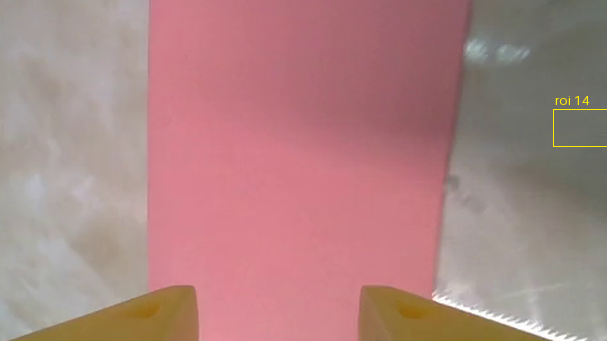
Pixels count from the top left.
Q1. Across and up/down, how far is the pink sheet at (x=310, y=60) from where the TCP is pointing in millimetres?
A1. 9 right / 25 up

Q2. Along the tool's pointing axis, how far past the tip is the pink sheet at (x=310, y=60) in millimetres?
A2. 64

